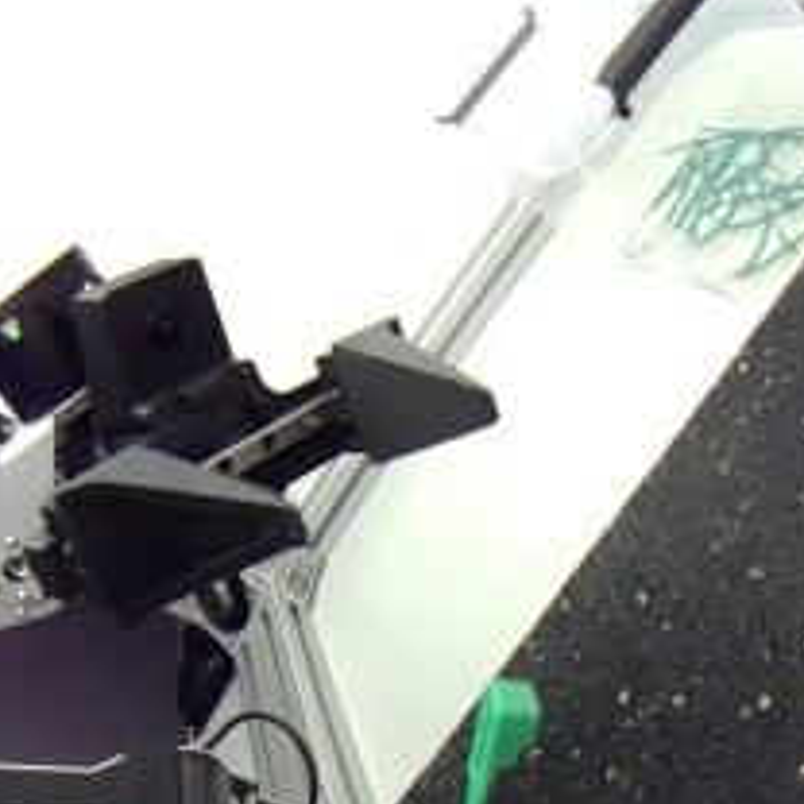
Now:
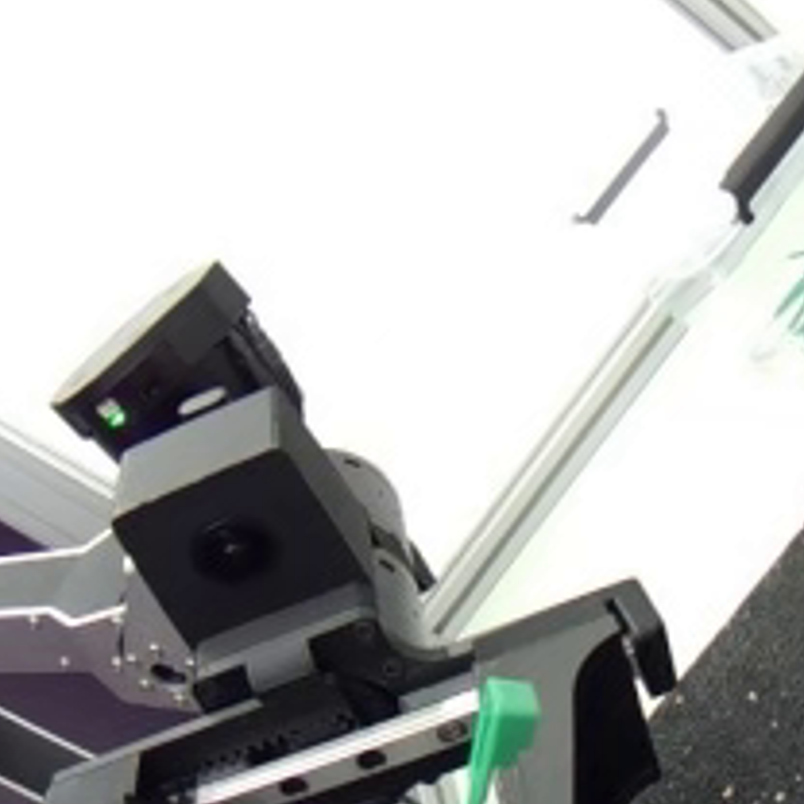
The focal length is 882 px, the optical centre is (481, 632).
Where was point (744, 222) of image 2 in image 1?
[620, 117]
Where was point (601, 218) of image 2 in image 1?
[466, 118]
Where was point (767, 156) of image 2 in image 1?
[644, 52]
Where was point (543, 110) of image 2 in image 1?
[405, 12]
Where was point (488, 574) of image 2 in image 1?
[360, 485]
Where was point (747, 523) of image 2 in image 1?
[626, 422]
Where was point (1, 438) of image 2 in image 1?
out of view
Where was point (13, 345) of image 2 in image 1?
out of view
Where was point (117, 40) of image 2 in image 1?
out of view
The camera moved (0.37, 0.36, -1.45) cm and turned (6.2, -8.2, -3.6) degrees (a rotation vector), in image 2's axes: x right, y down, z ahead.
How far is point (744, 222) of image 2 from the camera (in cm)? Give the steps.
Match in image 1: (620, 117)
Lens distortion: too large to triangulate
Depth ≈ 37.0 cm
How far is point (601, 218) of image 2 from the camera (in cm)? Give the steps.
Match in image 1: (466, 118)
Lens distortion: too large to triangulate
Depth ≈ 61.9 cm
